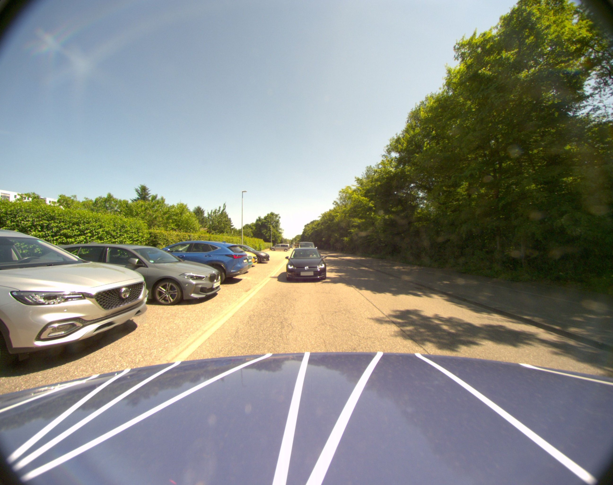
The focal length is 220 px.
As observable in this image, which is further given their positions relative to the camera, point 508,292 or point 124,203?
point 124,203

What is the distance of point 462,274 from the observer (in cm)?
1237

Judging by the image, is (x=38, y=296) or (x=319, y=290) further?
(x=319, y=290)

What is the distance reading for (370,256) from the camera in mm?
28606

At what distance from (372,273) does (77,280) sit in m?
13.6

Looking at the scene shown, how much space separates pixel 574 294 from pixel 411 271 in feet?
25.0

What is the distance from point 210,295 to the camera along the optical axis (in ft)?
19.3

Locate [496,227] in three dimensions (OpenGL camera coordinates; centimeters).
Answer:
(846, 76, -962)

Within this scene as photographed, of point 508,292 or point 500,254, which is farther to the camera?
point 500,254

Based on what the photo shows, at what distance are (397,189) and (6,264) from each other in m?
20.3

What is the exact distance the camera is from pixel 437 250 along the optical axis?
1909 centimetres

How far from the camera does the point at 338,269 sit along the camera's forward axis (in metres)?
16.0

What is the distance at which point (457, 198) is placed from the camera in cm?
1431

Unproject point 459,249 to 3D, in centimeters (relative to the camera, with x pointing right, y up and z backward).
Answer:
(1069, -30, -1519)

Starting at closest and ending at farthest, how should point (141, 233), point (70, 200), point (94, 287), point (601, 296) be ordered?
point (94, 287) → point (601, 296) → point (141, 233) → point (70, 200)

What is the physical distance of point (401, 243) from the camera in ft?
88.1

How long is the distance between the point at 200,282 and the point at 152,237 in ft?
34.0

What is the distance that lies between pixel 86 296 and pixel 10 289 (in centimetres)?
73

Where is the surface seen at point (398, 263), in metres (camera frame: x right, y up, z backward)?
(8.74, -1.76, -20.82)

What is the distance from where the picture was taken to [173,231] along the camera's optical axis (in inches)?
713

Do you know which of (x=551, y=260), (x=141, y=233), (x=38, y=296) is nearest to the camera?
(x=38, y=296)

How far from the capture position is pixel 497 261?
1182 cm

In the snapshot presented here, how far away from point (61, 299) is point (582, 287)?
14068 millimetres
